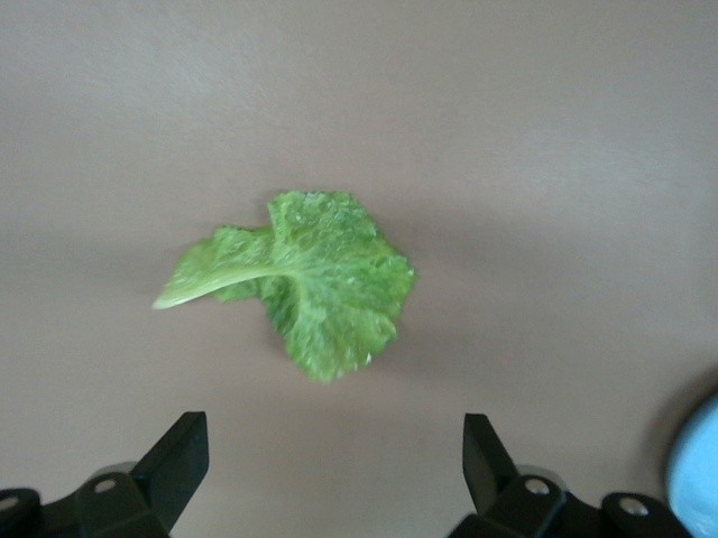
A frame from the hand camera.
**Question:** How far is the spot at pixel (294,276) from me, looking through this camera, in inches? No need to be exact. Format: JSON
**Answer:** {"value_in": 12}

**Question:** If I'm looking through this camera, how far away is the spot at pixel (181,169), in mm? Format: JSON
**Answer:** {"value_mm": 285}

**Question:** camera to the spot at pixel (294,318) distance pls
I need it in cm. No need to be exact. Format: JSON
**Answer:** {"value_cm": 31}

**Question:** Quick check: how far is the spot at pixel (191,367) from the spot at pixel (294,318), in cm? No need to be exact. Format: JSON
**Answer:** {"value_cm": 9}

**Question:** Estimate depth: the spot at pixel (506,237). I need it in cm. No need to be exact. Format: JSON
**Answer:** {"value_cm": 32}

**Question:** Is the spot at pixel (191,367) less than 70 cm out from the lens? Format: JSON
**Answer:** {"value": true}

